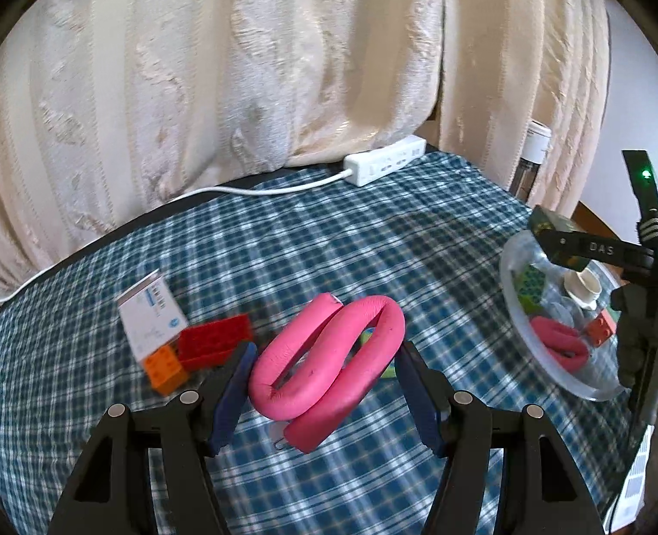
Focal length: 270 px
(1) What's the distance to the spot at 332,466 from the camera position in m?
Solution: Around 0.145 metres
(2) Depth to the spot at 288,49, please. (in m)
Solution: Around 0.251 metres
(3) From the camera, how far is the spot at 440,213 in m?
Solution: Around 0.337 metres
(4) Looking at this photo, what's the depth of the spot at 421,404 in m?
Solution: Around 0.078 metres
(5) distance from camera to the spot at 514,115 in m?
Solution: Around 0.385 metres
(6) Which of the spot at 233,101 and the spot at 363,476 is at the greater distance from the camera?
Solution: The spot at 233,101
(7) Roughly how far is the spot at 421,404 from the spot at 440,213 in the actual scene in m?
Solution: Around 0.310 metres
